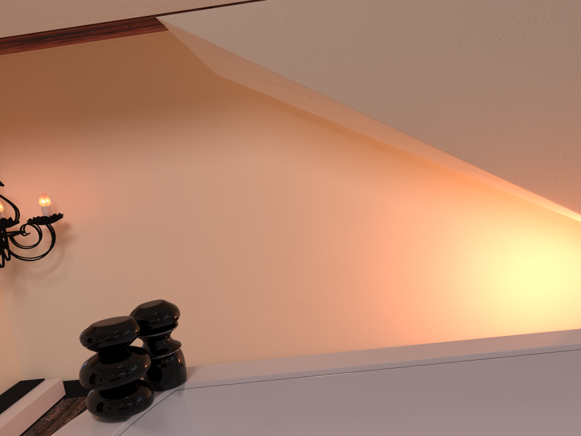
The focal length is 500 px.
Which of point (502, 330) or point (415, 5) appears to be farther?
point (502, 330)

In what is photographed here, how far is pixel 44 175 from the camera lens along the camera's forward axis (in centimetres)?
272

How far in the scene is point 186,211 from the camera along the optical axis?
271cm

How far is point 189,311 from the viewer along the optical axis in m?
2.81

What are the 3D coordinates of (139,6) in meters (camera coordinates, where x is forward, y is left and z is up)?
(1.26, 0.38, 0.58)

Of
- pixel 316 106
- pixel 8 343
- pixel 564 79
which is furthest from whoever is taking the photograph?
pixel 8 343

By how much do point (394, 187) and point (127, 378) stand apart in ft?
6.26

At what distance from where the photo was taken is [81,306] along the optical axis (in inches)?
112

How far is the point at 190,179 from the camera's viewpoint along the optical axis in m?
2.68

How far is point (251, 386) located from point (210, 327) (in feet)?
5.41

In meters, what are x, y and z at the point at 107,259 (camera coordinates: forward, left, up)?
(2.78, 1.01, -0.12)

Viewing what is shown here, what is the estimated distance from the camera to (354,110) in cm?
152

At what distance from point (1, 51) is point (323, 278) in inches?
71.3

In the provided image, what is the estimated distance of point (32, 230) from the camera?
2.77m

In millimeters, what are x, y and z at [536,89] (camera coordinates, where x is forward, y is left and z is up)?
(1470, -719, 433)

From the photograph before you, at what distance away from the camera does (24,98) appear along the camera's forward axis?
2675 mm

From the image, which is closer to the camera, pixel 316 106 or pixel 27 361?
pixel 316 106

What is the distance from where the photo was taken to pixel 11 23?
4.17 ft

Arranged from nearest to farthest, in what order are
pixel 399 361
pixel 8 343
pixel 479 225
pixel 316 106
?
pixel 399 361, pixel 316 106, pixel 479 225, pixel 8 343

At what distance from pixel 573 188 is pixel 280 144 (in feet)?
4.60

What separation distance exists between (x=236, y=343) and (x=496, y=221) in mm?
1550

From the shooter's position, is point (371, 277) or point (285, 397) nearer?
point (285, 397)

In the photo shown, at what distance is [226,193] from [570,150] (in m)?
1.64
